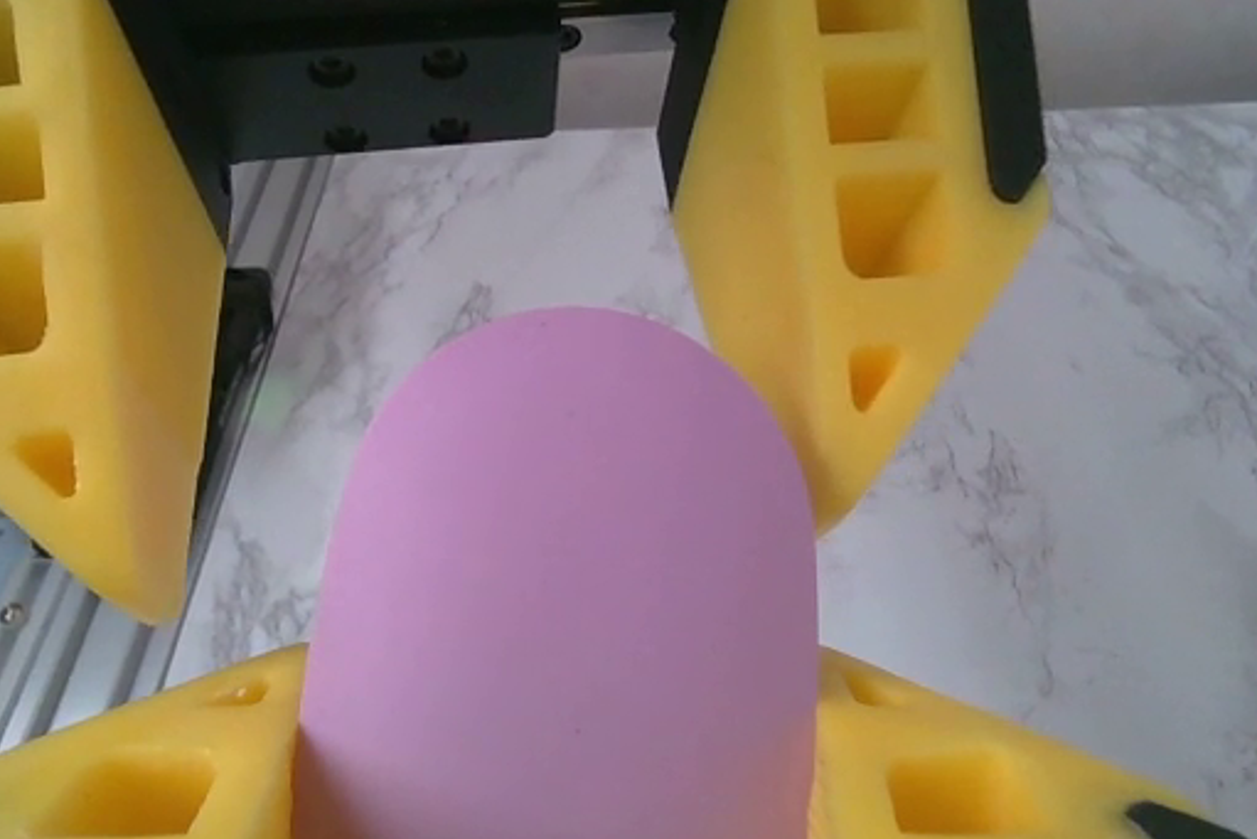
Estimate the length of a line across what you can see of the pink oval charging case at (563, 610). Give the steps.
Physical size ≈ 3.8 cm
Edges: (321, 610), (815, 610)
Size in pixels = 815 − 321 = 494 px
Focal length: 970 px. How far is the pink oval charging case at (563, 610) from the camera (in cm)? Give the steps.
Distance from the camera = focal length × physical size / size in pixels = 970 × 3.8 / 494 = 7.5 cm
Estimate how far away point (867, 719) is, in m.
0.075
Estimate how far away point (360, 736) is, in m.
0.071
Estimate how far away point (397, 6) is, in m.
0.131
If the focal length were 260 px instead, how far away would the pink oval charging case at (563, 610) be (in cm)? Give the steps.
Distance from the camera = focal length × physical size / size in pixels = 260 × 3.8 / 494 = 2.0 cm
